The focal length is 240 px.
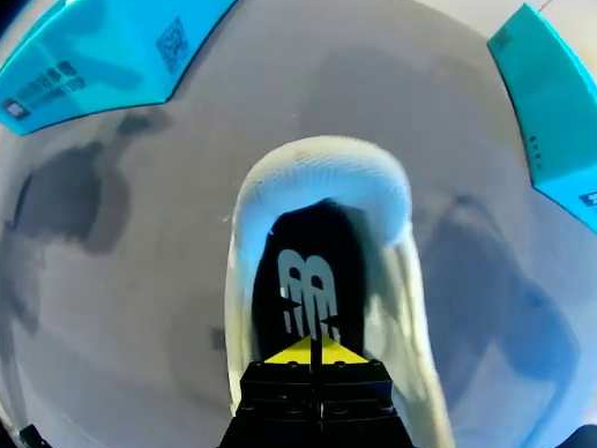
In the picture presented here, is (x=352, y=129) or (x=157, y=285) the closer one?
(x=157, y=285)

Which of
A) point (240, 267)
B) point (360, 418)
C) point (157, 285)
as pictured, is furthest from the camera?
point (157, 285)

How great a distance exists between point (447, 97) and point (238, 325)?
0.281 meters

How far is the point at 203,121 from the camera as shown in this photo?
0.178 metres

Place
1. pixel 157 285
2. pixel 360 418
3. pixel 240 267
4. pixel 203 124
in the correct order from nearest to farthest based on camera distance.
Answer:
pixel 360 418 < pixel 240 267 < pixel 157 285 < pixel 203 124

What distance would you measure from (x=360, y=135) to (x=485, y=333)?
214 millimetres

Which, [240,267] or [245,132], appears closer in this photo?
[240,267]

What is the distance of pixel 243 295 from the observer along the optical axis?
0.348 ft

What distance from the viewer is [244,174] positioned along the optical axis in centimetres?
17.2

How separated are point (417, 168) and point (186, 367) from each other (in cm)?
24.2

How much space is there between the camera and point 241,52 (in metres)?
0.194

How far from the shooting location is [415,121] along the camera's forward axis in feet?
0.623

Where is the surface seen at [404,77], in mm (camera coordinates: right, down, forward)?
(104, -154, 200)

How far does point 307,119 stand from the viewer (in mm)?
183

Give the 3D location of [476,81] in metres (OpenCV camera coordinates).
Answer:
(0.224, -0.197, 0.214)

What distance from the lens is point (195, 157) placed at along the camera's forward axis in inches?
6.79

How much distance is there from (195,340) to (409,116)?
256 millimetres

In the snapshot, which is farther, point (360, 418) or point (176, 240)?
point (176, 240)

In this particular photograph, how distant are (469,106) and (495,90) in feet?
0.325

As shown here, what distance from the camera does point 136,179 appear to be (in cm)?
16.7

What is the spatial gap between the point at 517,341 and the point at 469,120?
0.823ft

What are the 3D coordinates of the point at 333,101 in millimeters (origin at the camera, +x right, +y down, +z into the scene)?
(27, -106, 187)

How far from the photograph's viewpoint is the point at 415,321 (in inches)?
3.76
